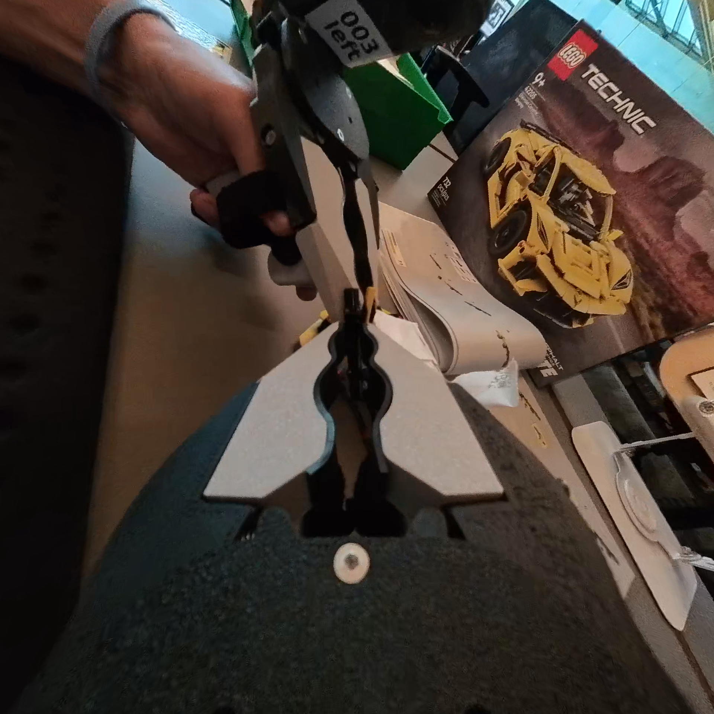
Q: Let me check the distance from the surface at (628, 259) to the surface at (42, 640). Measure in centimeters.
A: From the surface at (628, 259) to the surface at (42, 640) it is 51.8 cm.
Q: Find the distance between the surface at (10, 506) and the camera. Measure in centimeters.
A: The depth of the surface at (10, 506) is 10.2 cm.
Q: depth of the surface at (635, 483)
Measure in centimeters.
A: In camera coordinates, the surface at (635, 483) has a depth of 43.2 cm.
Q: Is the surface at (42, 640) out past 22 cm from the camera? (Y/N)
A: N.
